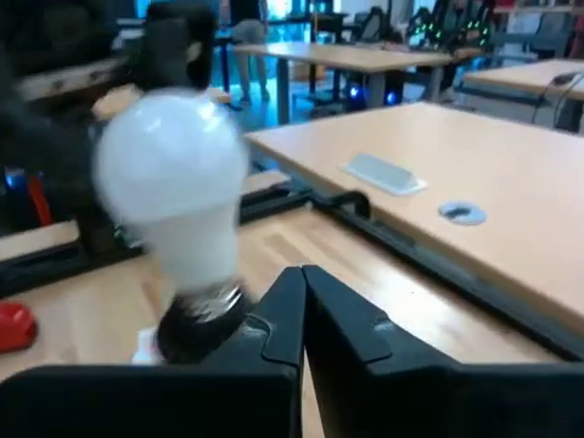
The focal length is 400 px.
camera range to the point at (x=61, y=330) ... 46 centimeters
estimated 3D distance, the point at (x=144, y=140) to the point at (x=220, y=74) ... 438 centimeters
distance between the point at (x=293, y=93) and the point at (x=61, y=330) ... 403 centimeters
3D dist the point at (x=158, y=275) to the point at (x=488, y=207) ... 57 centimeters
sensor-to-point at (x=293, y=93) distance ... 420 centimeters
